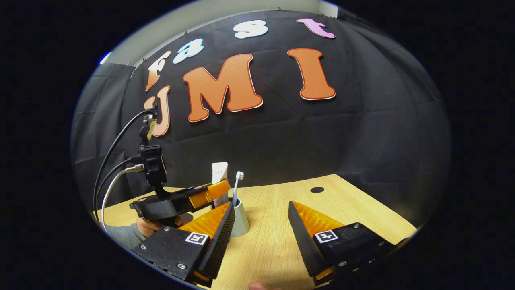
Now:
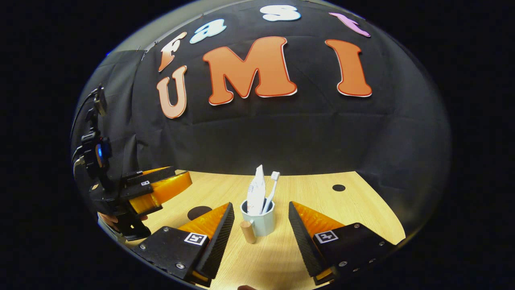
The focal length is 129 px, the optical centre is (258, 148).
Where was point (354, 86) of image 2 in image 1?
[316, 90]
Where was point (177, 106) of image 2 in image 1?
[162, 125]
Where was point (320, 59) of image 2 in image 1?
[282, 70]
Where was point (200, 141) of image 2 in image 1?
[182, 157]
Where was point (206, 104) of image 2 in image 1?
[186, 121]
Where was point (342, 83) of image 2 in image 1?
[304, 89]
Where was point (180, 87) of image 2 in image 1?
[164, 106]
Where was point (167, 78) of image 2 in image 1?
[153, 97]
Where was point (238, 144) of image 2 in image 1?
[216, 157]
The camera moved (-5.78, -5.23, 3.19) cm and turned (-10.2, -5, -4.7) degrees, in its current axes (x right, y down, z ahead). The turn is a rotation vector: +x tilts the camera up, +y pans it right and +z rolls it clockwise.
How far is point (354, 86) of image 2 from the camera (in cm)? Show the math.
Same point in image 1: (316, 90)
Lens distortion: too large to triangulate
Estimated depth ≈ 32.3 cm
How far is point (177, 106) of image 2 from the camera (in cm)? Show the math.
Same point in image 1: (162, 125)
Lens distortion: too large to triangulate
Estimated depth ≈ 55.6 cm
